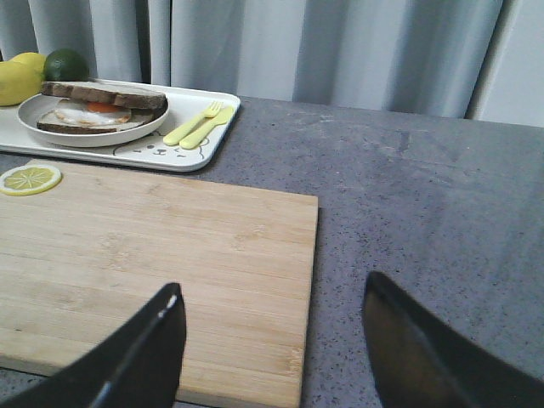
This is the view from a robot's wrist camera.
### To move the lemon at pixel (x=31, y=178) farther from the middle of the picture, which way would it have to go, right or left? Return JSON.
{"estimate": "left"}

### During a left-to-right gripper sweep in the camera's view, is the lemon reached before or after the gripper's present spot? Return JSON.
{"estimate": "before"}

